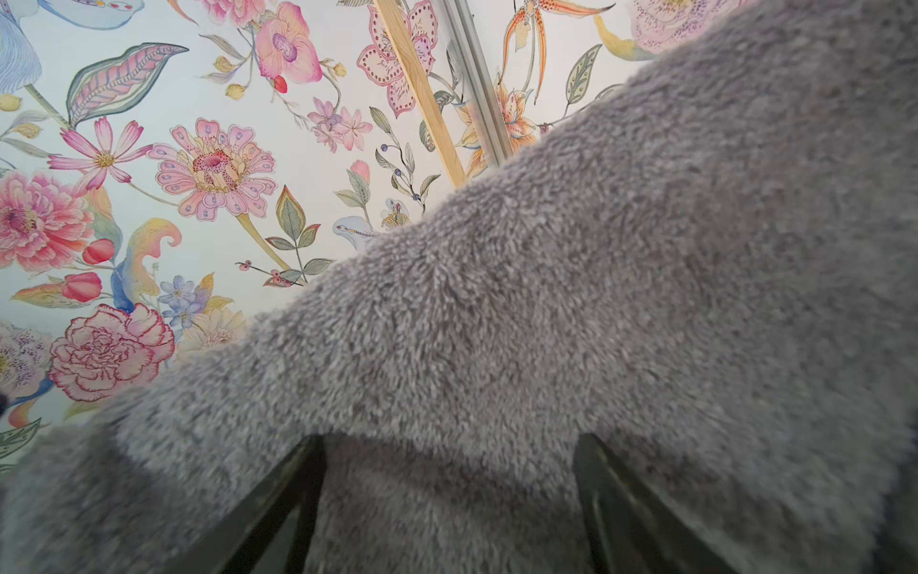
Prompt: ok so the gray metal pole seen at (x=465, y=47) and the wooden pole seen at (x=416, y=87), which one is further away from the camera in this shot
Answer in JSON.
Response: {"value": "gray metal pole"}

